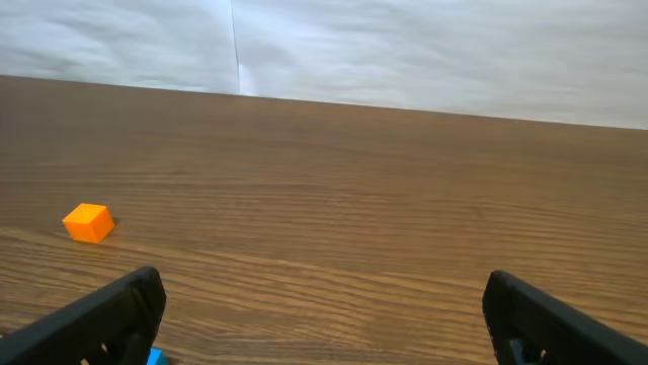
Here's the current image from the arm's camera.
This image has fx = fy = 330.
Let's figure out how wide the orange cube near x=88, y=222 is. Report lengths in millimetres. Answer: 42 millimetres
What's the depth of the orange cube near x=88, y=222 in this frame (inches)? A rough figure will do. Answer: 12 inches
